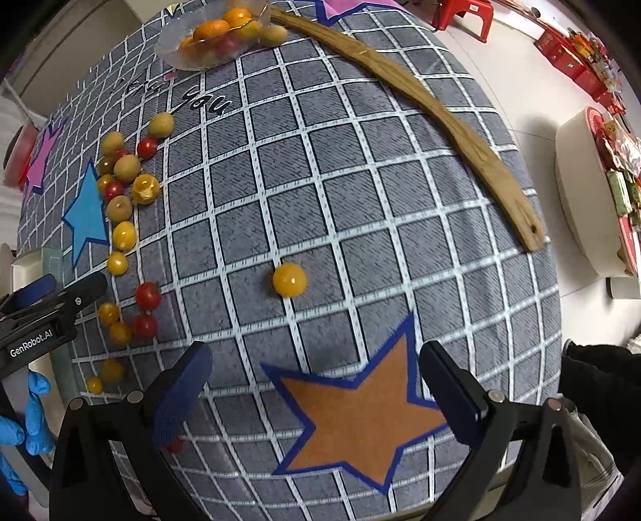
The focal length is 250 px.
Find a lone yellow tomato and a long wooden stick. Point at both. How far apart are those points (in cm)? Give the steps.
Lone yellow tomato: at (289, 279), depth ≈ 14.6 cm
Long wooden stick: at (446, 119), depth ≈ 14.6 cm
Offset across the image ≈ 17.3 cm
Depth offset = 14.6 − 14.6 = 0.0 cm
Straight-line distance = √(offset across the image² + depth offset²) = √(17.3² + 0.0²) = 17.3 cm
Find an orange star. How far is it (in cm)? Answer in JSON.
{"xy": [361, 409], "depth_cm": 15.3}
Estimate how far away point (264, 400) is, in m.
0.159
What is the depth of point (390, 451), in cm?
14.9
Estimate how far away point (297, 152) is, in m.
0.163
